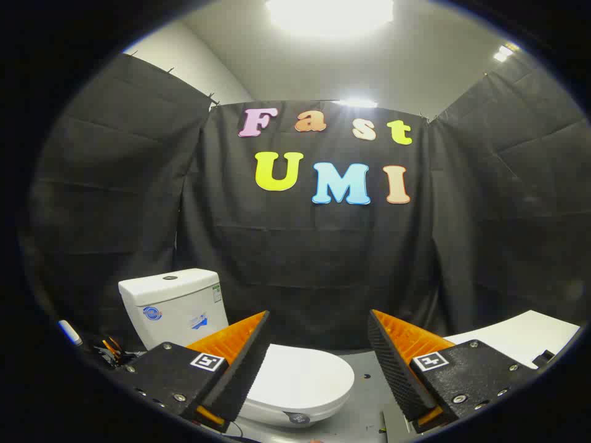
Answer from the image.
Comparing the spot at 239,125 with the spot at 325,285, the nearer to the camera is the spot at 325,285.
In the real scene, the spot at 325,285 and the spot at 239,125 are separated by 1.5 m, point to point.
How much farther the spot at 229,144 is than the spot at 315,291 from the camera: 0.3 m.
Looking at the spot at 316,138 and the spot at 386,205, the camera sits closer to the spot at 386,205.
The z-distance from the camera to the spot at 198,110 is 1.4 m.
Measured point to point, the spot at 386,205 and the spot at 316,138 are 0.7 m apart.
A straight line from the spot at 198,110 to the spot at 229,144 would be 0.6 m long.
